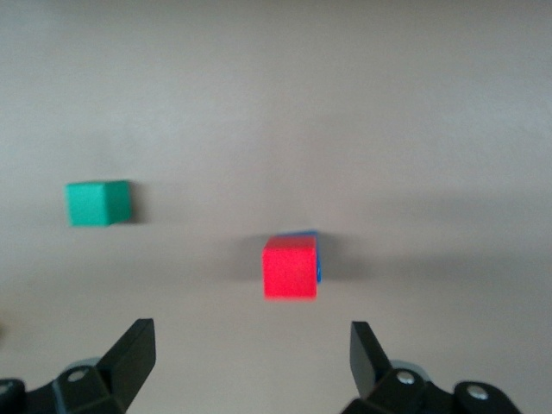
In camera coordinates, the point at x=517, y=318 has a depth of 38.5 centimeters.
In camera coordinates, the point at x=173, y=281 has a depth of 42.9 centimeters.
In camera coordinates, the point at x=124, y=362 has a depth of 12.0 centimeters.
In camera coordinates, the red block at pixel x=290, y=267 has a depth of 31.9 centimeters.
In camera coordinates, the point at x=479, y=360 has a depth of 39.8 centimeters.
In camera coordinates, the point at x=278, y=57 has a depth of 37.2 centimeters.
